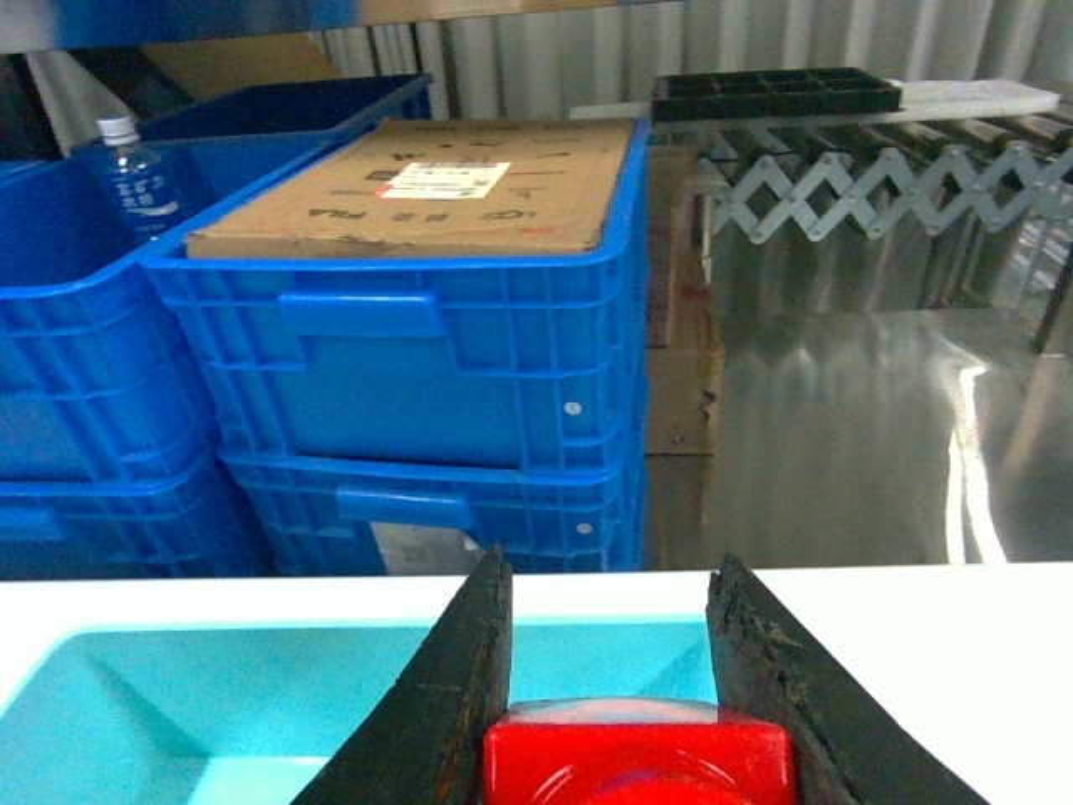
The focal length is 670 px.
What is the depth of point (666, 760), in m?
0.07
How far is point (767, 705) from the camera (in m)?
0.08
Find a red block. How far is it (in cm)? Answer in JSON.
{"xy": [637, 757], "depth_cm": 6.9}
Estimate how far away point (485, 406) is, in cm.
45.5
